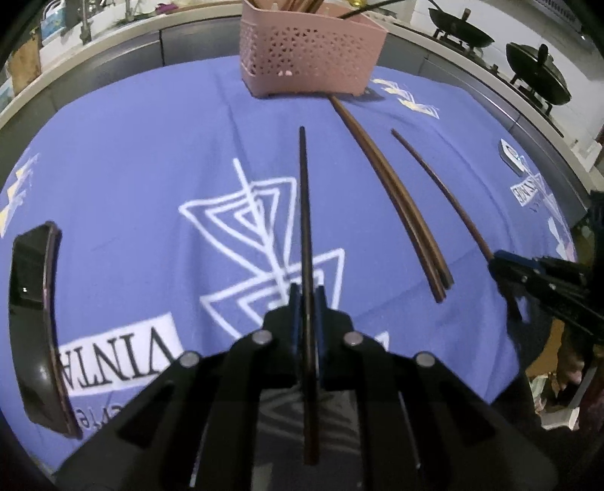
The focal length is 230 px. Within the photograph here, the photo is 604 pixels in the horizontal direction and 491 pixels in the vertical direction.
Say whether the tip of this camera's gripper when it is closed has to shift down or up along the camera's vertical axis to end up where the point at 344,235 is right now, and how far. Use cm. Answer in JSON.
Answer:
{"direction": "up", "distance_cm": 3.7}

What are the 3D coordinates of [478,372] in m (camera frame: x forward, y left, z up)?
(0.116, -0.129, -0.100)

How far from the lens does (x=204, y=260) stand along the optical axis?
124 millimetres

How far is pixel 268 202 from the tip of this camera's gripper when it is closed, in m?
0.067

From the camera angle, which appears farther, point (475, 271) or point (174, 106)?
point (174, 106)

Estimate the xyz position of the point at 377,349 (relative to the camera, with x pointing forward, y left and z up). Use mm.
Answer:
(70, -24, -37)

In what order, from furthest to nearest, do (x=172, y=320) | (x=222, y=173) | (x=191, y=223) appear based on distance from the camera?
(x=222, y=173) > (x=191, y=223) > (x=172, y=320)

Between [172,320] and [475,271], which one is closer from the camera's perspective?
[172,320]

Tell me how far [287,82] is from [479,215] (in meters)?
0.247

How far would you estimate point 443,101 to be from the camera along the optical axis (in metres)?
0.355

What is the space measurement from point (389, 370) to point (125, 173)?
0.210m

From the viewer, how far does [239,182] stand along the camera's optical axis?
153 millimetres

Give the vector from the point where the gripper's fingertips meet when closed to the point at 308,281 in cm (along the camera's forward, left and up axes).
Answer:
(-0.5, -0.2, 1.2)

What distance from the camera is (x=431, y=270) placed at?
145 mm

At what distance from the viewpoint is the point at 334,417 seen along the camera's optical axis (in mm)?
97

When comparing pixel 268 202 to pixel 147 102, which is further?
pixel 147 102

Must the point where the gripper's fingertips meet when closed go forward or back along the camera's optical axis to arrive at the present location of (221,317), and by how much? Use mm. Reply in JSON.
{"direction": "back", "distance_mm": 18}

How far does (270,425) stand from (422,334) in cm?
10.6

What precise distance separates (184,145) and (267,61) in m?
0.119

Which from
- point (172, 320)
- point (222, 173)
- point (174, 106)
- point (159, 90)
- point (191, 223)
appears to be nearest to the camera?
point (172, 320)

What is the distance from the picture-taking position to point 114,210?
12.5 centimetres

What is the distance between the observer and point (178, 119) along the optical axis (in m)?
0.181

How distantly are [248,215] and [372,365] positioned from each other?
11.1cm

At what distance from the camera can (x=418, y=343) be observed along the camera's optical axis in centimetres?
12.4

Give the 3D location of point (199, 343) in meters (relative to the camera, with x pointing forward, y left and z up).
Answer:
(0.103, 0.055, -0.054)

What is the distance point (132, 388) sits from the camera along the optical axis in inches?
3.19

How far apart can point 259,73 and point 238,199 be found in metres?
0.150
